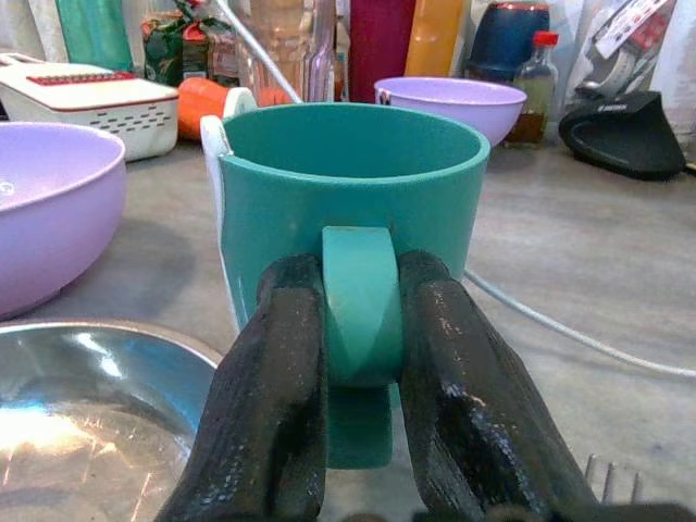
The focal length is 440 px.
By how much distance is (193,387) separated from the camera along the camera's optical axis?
140 mm

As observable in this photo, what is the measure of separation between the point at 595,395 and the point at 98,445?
17.9cm

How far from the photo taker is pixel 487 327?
67 millimetres

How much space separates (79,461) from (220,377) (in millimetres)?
107

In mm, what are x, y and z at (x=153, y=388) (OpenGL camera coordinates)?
(-65, -44, -145)

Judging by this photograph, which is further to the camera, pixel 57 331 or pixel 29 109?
pixel 29 109

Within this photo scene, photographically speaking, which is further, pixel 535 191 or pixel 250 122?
pixel 535 191

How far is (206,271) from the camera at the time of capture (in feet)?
0.799

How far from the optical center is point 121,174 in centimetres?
21.2

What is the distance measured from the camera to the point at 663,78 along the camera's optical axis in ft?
1.370

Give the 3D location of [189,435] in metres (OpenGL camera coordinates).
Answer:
(-0.050, -0.056, -0.137)

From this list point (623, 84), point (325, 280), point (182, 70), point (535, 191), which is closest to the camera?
point (325, 280)

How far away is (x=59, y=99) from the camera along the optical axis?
35.5 cm

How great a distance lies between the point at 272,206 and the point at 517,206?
28.3 centimetres

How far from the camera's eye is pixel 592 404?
0.551 feet

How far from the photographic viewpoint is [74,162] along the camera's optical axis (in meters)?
0.251

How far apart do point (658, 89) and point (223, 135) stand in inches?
18.57

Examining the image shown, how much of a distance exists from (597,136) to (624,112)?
0.095 ft

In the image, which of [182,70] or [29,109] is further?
[182,70]

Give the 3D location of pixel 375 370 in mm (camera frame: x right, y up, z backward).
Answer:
(5, -20, -76)

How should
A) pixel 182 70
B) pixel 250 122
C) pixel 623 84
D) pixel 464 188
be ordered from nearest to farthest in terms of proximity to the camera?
pixel 464 188 → pixel 250 122 → pixel 623 84 → pixel 182 70

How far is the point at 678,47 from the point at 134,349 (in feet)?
1.668

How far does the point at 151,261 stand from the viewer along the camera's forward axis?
249 millimetres
